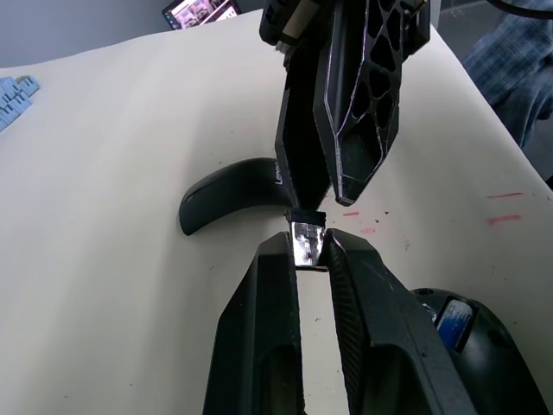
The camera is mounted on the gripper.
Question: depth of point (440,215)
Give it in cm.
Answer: Its depth is about 24.0 centimetres.

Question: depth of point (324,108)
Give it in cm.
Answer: Its depth is about 10.6 centimetres.

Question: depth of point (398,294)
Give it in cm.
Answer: Its depth is about 6.9 centimetres.

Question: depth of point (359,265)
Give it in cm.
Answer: Its depth is about 7.5 centimetres.

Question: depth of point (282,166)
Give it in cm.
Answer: Its depth is about 14.2 centimetres.

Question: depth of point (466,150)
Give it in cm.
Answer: Its depth is about 27.5 centimetres.

